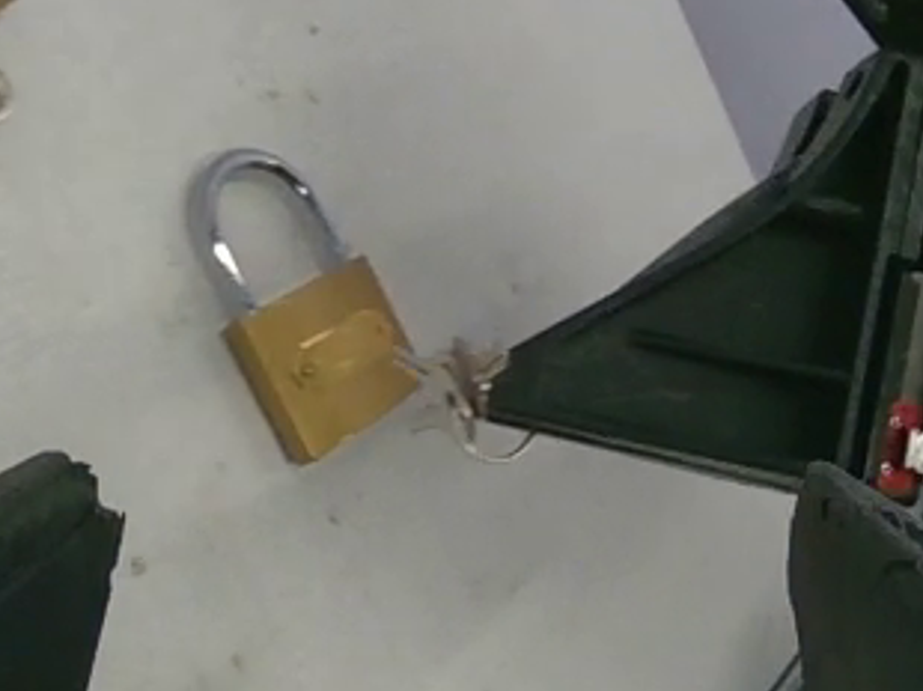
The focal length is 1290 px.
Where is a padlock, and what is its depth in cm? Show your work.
Pixel: (317, 344)
Edges: (224, 153), (362, 430)
Apparent size = sqrt((362 - 224)^2 + (430 - 153)^2) = 309 px
Actual size ≈ 10.1 cm
Depth = focal length * actual size / apparent size = 1290 * 10.1 / 309 = 42.2 cm
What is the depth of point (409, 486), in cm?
45.1
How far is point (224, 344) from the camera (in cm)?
40.7
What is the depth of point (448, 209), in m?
0.514
